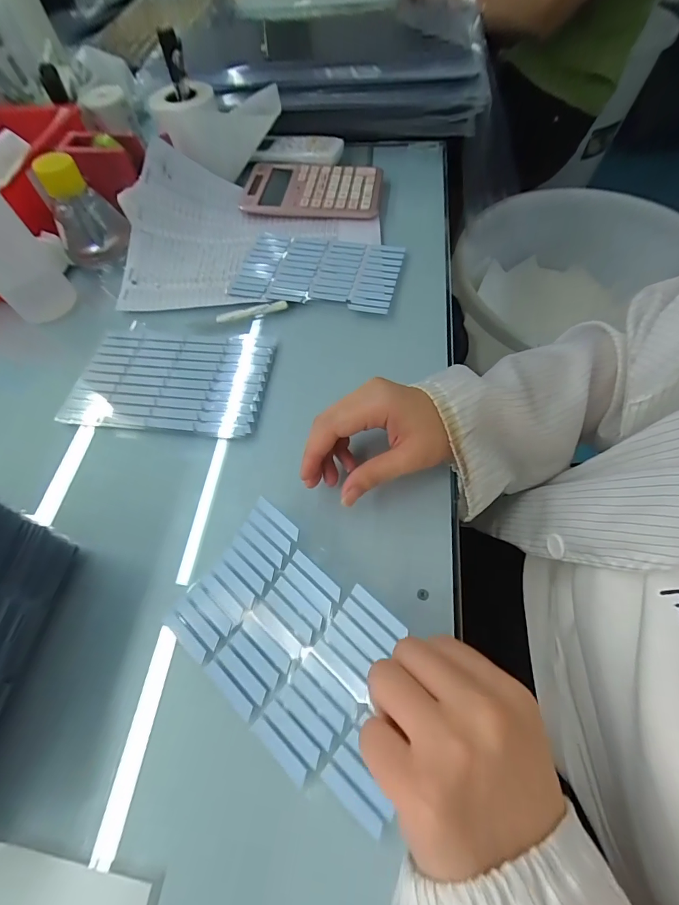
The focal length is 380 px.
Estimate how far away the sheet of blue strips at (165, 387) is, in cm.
37.5
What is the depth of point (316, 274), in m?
0.433
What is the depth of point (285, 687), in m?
0.241
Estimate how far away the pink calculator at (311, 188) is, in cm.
50.7
